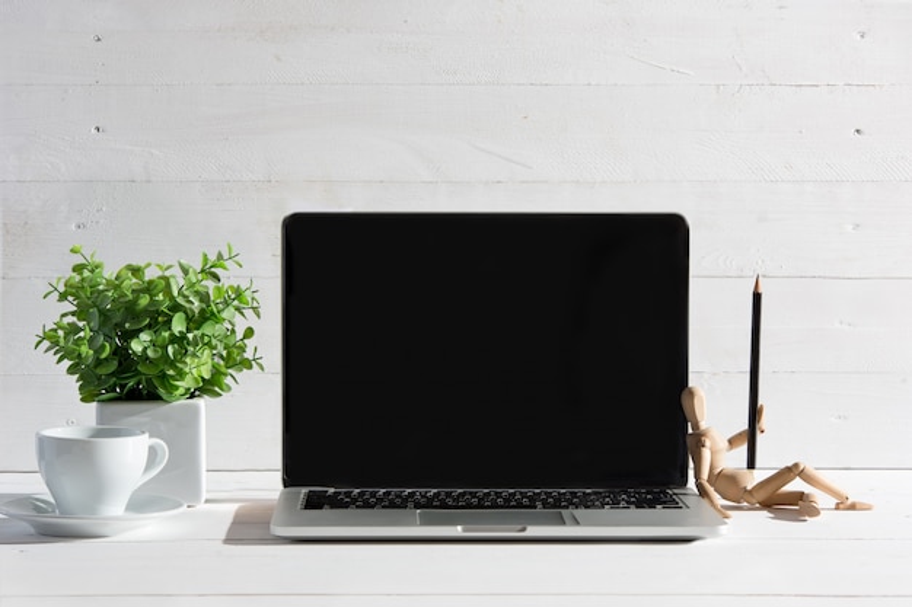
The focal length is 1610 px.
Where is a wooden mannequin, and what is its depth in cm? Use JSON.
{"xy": [742, 478], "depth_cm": 121.6}
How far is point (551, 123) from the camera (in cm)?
145.5
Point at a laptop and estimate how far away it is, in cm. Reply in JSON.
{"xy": [484, 379], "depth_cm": 123.4}
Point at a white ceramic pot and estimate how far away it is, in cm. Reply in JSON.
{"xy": [177, 438], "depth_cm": 121.6}
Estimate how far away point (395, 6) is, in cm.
145.0
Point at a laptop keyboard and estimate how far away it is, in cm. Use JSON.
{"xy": [490, 498], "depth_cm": 119.2}
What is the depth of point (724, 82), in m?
1.464
